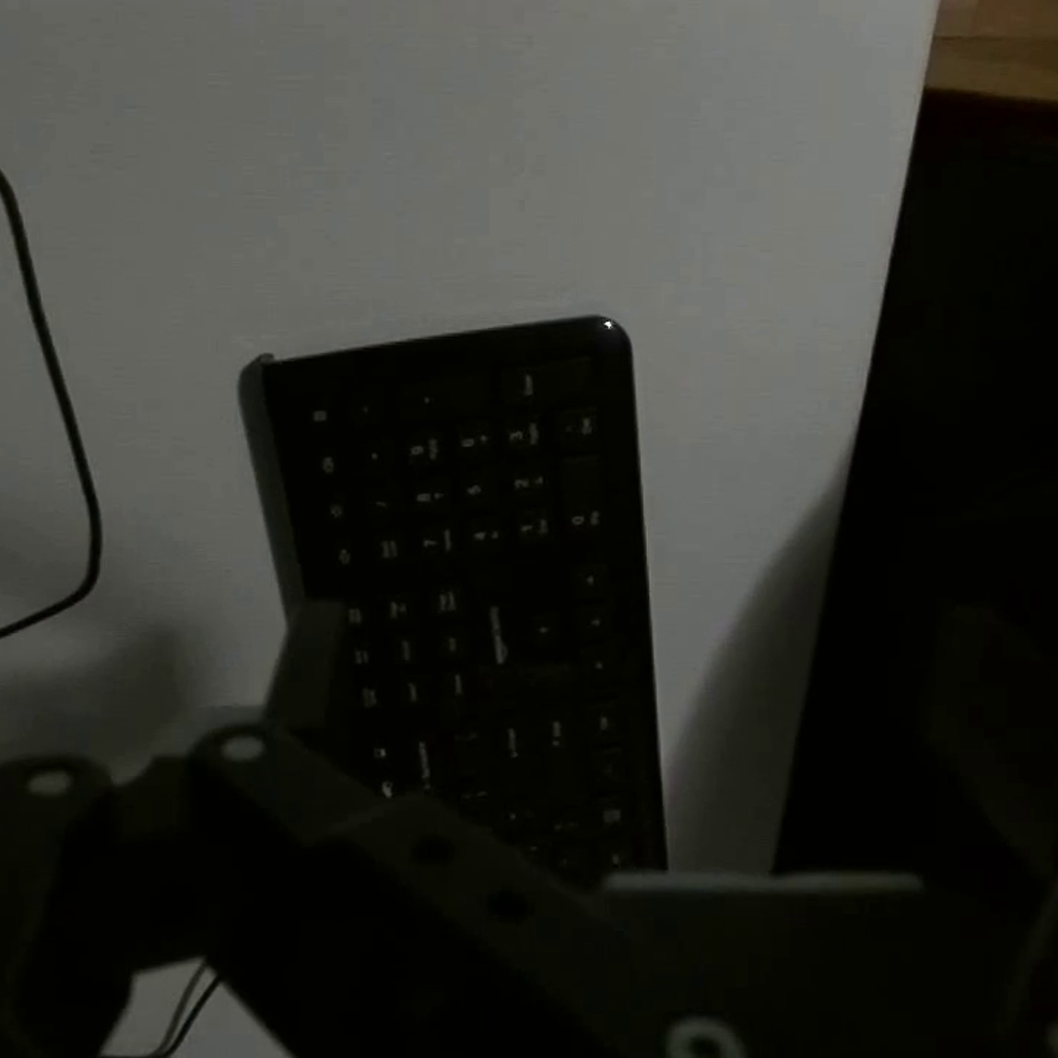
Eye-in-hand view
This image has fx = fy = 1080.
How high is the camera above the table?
41.2 cm
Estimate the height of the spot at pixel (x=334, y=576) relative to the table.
2.3 cm
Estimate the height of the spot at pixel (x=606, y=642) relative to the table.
1.8 cm
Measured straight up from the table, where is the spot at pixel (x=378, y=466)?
2.2 cm
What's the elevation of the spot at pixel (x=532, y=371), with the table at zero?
1.7 cm
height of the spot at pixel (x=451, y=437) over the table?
1.7 cm
